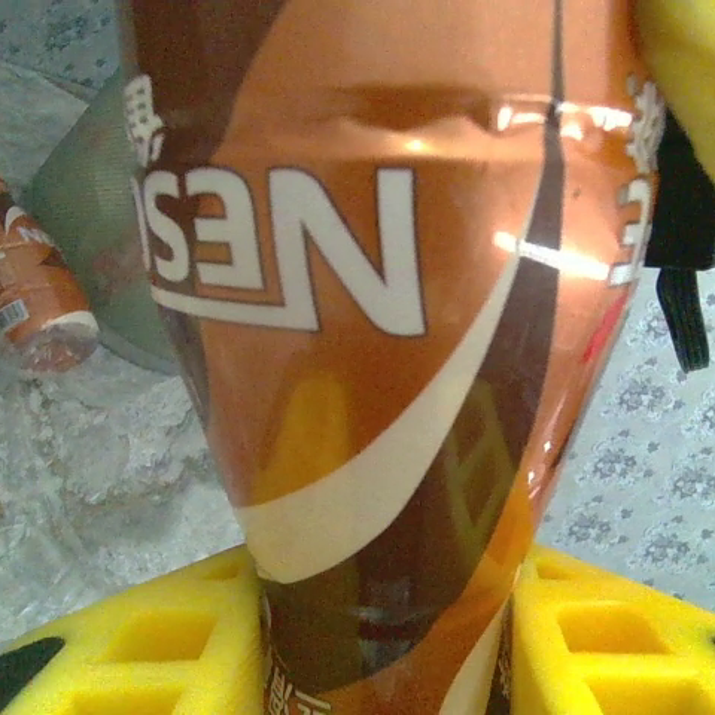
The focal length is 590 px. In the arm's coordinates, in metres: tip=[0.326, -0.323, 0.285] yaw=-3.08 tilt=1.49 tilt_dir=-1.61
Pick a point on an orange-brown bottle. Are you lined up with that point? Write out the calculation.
Orange-brown bottle: pixel (367, 298)
Where the gripper would land if lowered straight down: left of the image
Error right in the image ≈ -0.046 m, after correcting for the viewing angle (in raw pixels, the point is right of the landing spot)
Error up in the image ≈ -0.016 m
Image right, in the arm's axes = (cos(yaw), sin(yaw)) = (cos(-3.08), sin(-3.08)) = (-0.998, -0.062)
Image up, in the arm's axes = (-sin(yaw), cos(yaw)) = (0.062, -0.998)
Move = error right * image right + error up * image up = -0.046 * (-0.998, -0.062) + (-0.016) * (0.062, -0.998) = (0.045, 0.019) m
Goal = tip + move = (0.326, -0.323) + (0.045, 0.019) = (0.371, -0.304) m
Length of the move = sqrt(0.045^2 + 0.019^2) = 0.049 m
Lined up (within 0.02 m)? 0.049 >= 0.02, so no
